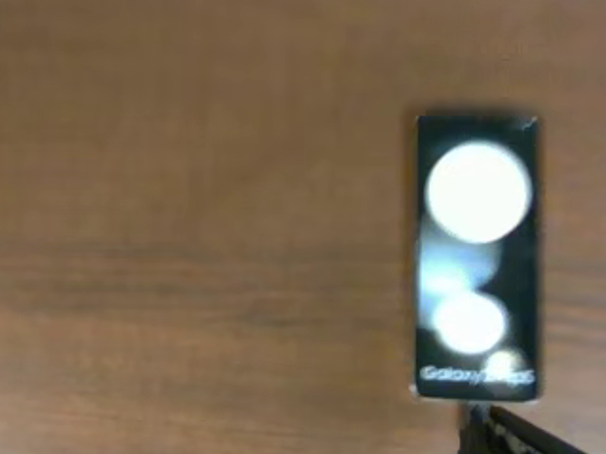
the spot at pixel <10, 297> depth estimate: 34.0 centimeters.
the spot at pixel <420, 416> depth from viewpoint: 36.6 centimeters.
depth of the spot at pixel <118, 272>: 34.9 centimeters.
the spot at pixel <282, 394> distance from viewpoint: 35.7 centimeters.
